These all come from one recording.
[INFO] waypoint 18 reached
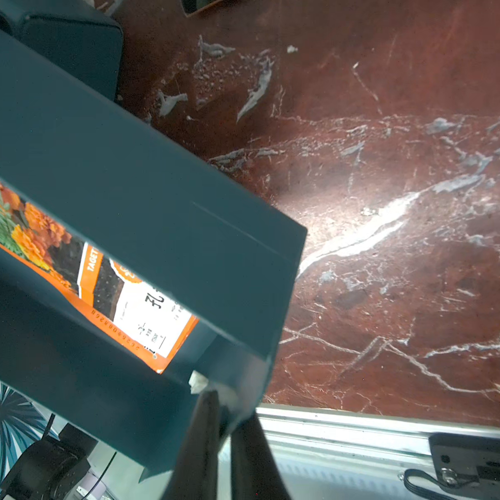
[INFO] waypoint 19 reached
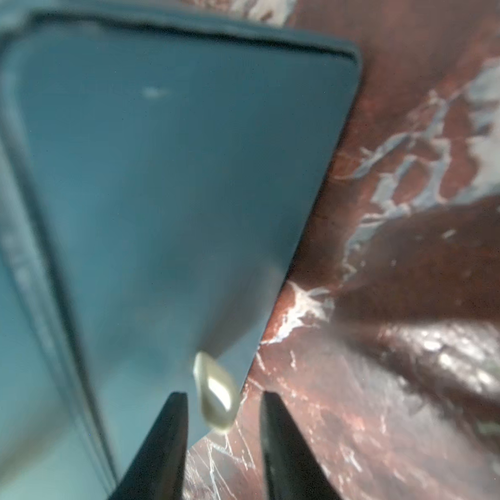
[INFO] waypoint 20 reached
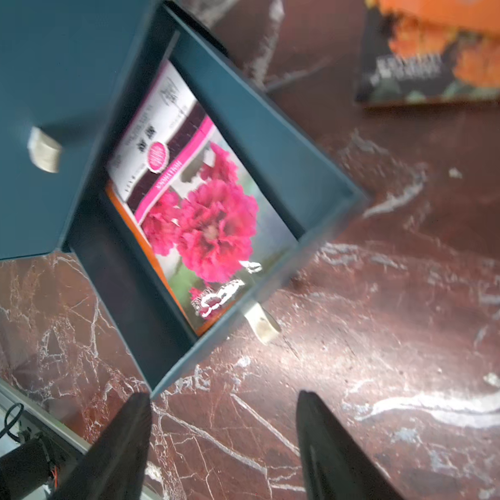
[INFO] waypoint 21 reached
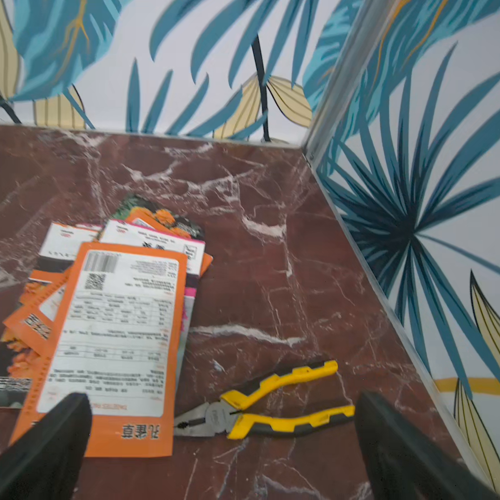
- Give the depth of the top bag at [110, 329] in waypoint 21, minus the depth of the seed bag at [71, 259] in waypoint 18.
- 0.094 metres.
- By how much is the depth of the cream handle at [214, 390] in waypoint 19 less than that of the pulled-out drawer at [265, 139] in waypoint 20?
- 0.106 metres.
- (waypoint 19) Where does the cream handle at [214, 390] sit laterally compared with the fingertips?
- Left by 0.003 metres.
